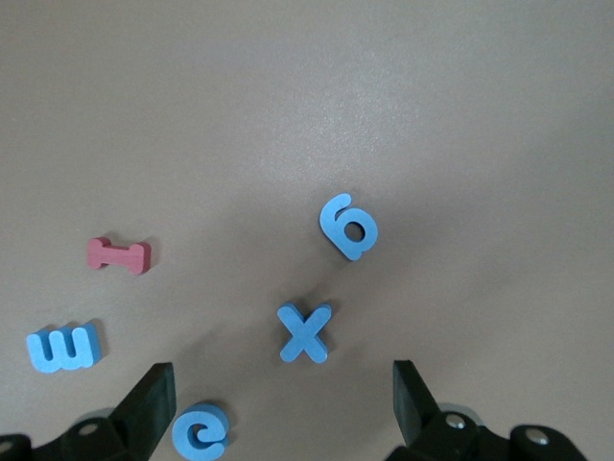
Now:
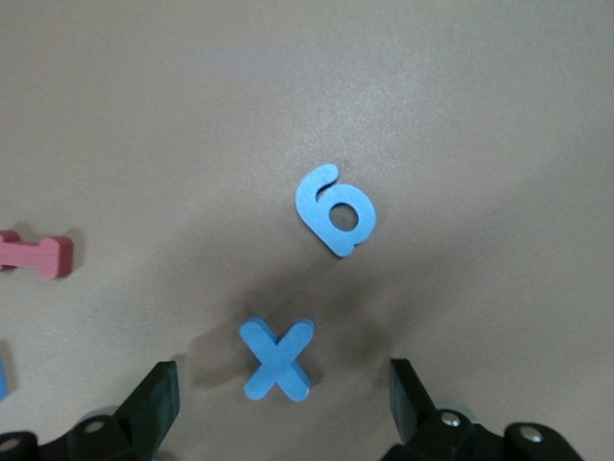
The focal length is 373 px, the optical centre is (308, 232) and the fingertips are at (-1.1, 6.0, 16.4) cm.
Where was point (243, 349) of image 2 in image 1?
[279, 325]
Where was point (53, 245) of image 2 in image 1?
[139, 249]
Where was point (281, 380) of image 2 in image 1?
[307, 348]
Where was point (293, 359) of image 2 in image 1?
[316, 333]
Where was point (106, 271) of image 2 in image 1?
[177, 268]
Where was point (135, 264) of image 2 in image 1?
[198, 263]
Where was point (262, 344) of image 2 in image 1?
[293, 322]
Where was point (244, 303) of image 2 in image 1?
[279, 292]
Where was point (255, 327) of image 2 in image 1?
[288, 310]
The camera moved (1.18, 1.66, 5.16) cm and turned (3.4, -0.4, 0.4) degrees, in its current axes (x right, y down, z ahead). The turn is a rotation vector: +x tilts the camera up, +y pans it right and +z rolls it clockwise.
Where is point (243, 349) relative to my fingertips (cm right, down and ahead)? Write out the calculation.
Same point in image 1: (279, 325)
Lens distortion: small
Without the rotation = (279, 325) rotated by (-3.4, 0.4, -0.4) degrees = (282, 349)
Shift in x = 282 − 243 = 39 px
Pixels from centre = 282 − 308 = -26 px
Depth = (focal length × move right − pixels from centre × move ahead) / shift = (373 × 1.18 − (-26) × 5.16) / 39 = (440.14 − (-134.16)) / 39 = 574.3 / 39 = 14.7 cm
Right of the camera = (x − centre x) × depth / focal length = (243 − 308) × 14.7 / 373 = -2.6 cm
Down from the camera = (y − centre y) × depth / focal length = (349 − 232) × 14.7 / 373 = 4.6 cm
From the fingertips = (right, down, depth) − fingertips = (-2.6, 4.6, 14.7) − (-1.1, 6.0, 16.4) = (-1.5, -1.4, -1.7) cm
Between the fingers? maybe
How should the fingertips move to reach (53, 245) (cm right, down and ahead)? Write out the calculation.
Same point in image 1: (139, 249)
Lens distortion: small
Without the rotation = (139, 249) rotated by (-3.4, 0.4, -0.4) degrees = (142, 272)
Shift in x = 142 − 53 = 89 px
Pixels from centre = 142 − 308 = -166 px
Depth = (focal length × move right − pixels from centre × move ahead) / shift = (373 × 1.18 − (-166) × 5.16) / 89 = (440.14 − (-856.56)) / 89 = 1296.7 / 89 = 14.6 cm
Right of the camera = (x − centre x) × depth / focal length = (53 − 308) × 14.6 / 373 = -10.0 cm
Down from the camera = (y − centre y) × depth / focal length = (245 − 232) × 14.6 / 373 = 0.5 cm
From the fingertips = (right, down, depth) − fingertips = (-10.0, 0.5, 14.6) − (-1.1, 6.0, 16.4) = (-8.9, -5.5, -1.8) cm
Between the fingers? no
